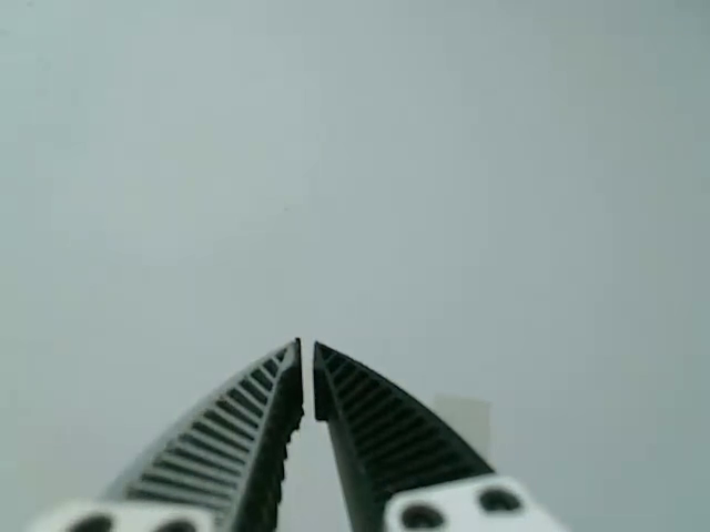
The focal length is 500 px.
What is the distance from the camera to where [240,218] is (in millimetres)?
455

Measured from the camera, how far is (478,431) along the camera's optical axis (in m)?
0.443

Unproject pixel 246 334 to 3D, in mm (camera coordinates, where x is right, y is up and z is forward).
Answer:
(-91, -57, 428)

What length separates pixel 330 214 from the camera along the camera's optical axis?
472mm

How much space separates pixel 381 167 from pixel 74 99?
289 mm

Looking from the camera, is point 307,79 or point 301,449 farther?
point 307,79

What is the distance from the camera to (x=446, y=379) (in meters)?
0.450

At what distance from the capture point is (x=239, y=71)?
496mm

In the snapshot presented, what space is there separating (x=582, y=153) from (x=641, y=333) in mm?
195

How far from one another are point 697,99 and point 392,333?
18.29 inches

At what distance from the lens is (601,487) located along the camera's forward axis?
17.65 inches

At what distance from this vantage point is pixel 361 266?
18.27 inches

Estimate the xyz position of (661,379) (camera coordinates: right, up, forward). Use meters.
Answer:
(0.301, -0.109, 0.490)

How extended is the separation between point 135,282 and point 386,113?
290 mm

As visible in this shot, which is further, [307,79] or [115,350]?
[307,79]

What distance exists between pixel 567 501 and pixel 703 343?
222mm

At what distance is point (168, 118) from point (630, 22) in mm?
539

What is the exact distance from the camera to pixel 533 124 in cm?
53.8

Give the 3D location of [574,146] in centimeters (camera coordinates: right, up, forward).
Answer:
(23.7, 12.9, 53.9)

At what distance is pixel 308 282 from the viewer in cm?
45.1
